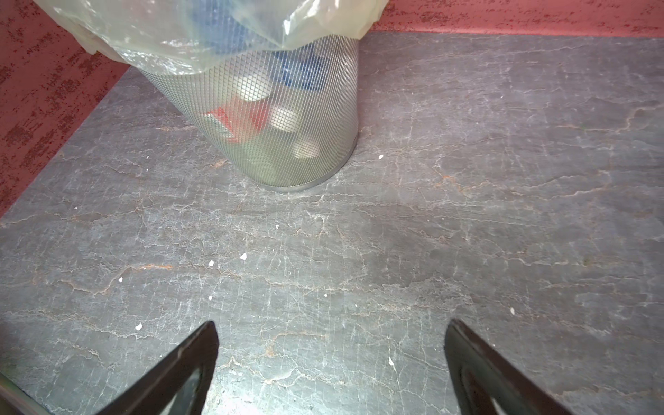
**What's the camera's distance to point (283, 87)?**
approximately 20.3 centimeters

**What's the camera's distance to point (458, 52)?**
approximately 41.4 centimeters

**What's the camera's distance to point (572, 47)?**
approximately 37.5 centimeters

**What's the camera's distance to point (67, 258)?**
approximately 37.5 centimeters

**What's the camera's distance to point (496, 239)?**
approximately 28.1 centimeters

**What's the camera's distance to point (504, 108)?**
approximately 35.2 centimeters

